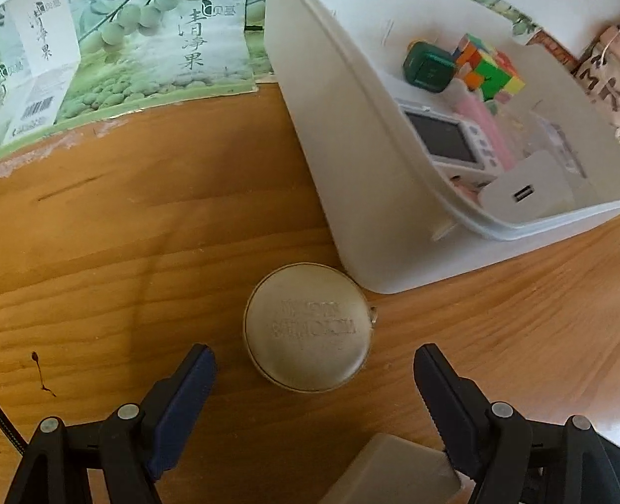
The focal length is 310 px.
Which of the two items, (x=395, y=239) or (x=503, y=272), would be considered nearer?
(x=395, y=239)

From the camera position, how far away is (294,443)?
0.11 m

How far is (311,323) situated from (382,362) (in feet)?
0.14

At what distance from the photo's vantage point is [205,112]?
0.17m

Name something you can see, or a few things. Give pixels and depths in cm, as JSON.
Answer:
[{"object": "colourful puzzle cube", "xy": [490, 67], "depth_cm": 19.6}, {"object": "screen", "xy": [448, 139], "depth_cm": 16.8}, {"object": "round silver case", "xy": [307, 328], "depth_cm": 11.5}, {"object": "white bin", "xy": [361, 159], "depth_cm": 9.6}, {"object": "dark green block", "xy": [428, 67], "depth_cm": 20.6}, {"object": "USB port", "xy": [527, 189], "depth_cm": 13.2}]

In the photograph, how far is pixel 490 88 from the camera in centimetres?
21.6

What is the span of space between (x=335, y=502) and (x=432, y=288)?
0.12 meters

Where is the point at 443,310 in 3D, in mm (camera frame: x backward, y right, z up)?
(-149, 71, -30)

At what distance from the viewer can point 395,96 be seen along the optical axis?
0.704ft

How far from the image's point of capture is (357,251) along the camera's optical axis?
0.12 metres

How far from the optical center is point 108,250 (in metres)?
0.13

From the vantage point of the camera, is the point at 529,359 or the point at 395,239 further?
the point at 529,359

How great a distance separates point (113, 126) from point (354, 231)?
0.17 meters

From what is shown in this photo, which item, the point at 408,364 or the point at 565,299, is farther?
the point at 565,299

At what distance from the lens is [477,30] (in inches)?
9.13

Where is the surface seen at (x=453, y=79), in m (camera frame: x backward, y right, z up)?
(-0.218, 0.126, 0.154)

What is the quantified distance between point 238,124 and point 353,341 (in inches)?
5.55

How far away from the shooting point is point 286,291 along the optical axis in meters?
0.12
